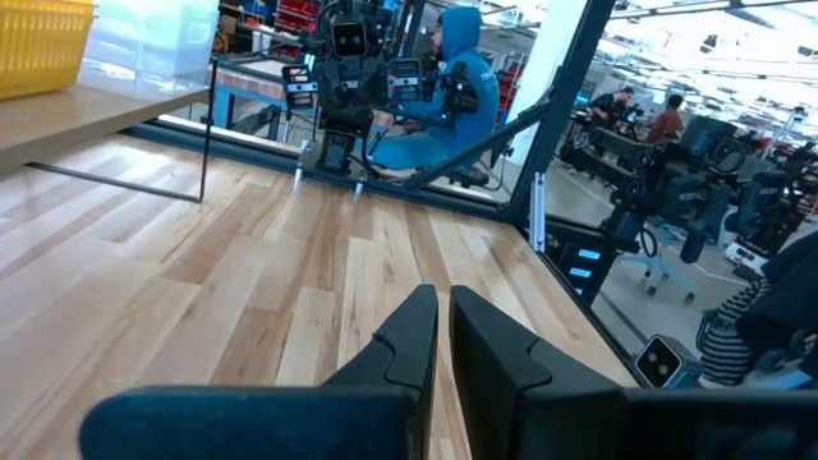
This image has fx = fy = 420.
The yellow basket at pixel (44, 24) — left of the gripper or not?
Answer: yes
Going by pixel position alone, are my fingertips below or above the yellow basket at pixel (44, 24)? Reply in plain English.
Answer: The fingertips appear below the yellow basket at pixel (44, 24) in the camera image.
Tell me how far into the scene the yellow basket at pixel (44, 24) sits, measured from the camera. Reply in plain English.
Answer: From the viewpoint of this photo, the yellow basket at pixel (44, 24) is 27.2 cm away.
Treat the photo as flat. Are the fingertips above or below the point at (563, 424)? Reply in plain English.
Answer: The fingertips appear above the point at (563, 424) in the photo.
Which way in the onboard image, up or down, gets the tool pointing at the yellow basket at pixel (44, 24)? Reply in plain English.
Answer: Judging by the wrist camera, the tool tip reaches alignment with the yellow basket at pixel (44, 24) by moving up.
